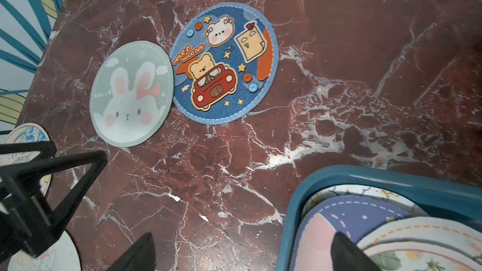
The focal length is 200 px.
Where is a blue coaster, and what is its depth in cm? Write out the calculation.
Location: (225, 48)
Opposite edges: (219, 3), (230, 121)
Apparent size = √((230 − 219)² + (121 − 3)²) = 119 px
Physical size ≈ 18.0 cm
Depth = focal length × physical size / apparent size = 200 × 18.0 / 119 = 30.3 cm
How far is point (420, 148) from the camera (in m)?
0.22
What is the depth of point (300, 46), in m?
0.28
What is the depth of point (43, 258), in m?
0.35
